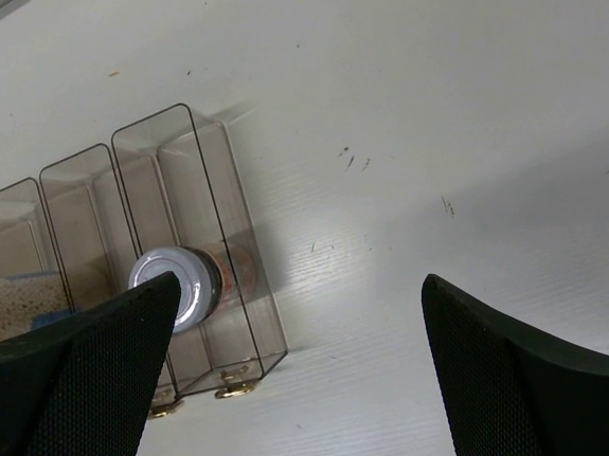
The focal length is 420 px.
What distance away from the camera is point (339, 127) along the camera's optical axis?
1.180 ft

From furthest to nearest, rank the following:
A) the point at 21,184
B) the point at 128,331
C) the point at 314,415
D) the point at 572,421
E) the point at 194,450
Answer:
the point at 21,184 > the point at 194,450 > the point at 314,415 > the point at 128,331 > the point at 572,421

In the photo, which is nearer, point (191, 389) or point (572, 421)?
point (572, 421)

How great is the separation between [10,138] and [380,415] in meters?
0.479

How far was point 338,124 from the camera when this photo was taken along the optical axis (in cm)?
36.0

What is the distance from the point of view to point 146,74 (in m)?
0.413

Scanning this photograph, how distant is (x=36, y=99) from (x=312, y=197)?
0.327 meters

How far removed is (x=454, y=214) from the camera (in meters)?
0.334

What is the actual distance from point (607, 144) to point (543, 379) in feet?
1.031

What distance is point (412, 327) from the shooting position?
1.126 feet

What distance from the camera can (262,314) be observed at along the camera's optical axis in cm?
38.0

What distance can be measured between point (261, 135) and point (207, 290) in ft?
0.510

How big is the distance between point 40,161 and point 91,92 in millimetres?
95

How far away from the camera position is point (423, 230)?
341 mm

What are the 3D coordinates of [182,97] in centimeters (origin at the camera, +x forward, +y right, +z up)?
(40.2, -11.7, 12.5)

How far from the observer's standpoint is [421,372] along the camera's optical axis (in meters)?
0.341

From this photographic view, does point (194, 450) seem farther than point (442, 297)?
Yes

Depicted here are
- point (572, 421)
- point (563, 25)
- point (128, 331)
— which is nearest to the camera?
point (572, 421)

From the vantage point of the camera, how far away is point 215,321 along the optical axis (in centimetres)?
39.2

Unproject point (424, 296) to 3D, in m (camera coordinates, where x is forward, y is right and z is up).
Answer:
(0.146, 0.042, -0.024)

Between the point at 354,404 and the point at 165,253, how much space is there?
0.204 meters

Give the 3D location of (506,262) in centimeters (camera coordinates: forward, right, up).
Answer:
(32.3, 16.0, -2.8)
